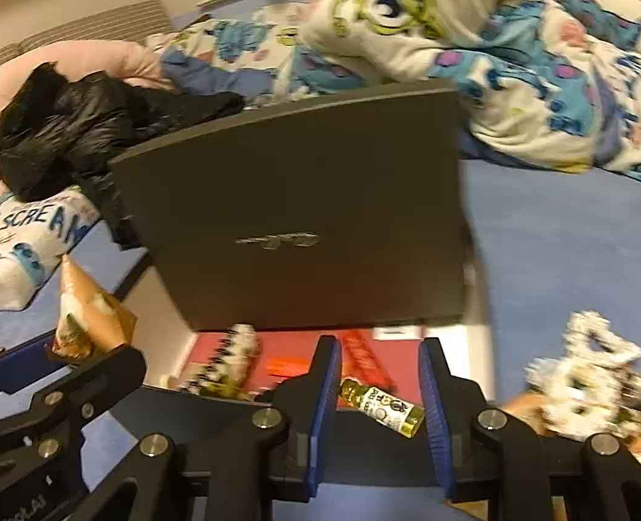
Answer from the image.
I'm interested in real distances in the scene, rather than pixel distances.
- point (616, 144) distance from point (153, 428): 0.751m
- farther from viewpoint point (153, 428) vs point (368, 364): Point (368, 364)
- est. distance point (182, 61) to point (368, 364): 1.279m
